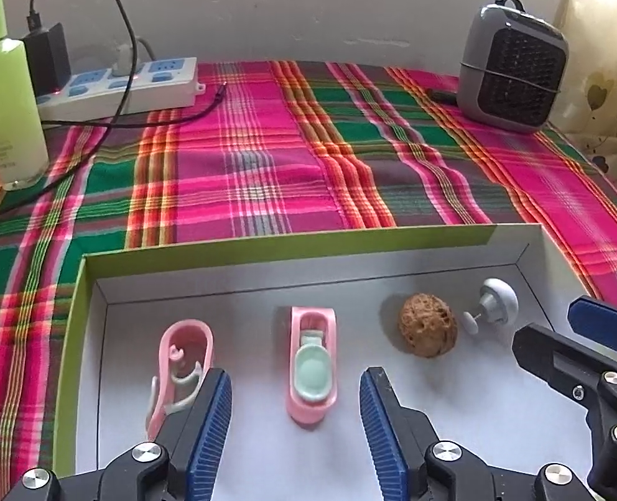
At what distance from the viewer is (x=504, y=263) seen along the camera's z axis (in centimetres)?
21.4

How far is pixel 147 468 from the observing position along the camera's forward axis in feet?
0.22

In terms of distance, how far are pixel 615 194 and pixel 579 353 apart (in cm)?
35.3

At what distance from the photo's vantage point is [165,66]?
0.33 metres

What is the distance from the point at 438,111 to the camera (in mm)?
371

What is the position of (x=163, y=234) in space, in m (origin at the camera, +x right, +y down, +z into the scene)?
(-0.081, -0.010, 0.204)

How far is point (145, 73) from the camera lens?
31.4 cm

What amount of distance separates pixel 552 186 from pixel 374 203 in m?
0.20

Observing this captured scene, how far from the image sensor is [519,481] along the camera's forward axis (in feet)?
0.21

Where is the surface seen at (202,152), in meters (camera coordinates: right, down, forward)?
(-0.074, -0.070, 0.259)

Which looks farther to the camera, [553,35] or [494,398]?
[553,35]

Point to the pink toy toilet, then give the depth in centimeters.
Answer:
[312, 373], 13.4 centimeters

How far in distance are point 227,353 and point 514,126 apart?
379mm

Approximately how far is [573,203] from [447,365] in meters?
0.24

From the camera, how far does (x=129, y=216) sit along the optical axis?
0.693 feet

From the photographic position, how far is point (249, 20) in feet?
1.47

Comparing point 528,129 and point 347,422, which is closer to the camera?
point 347,422

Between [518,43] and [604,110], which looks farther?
[604,110]

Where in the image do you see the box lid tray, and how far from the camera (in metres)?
(295, 257), 0.172 metres
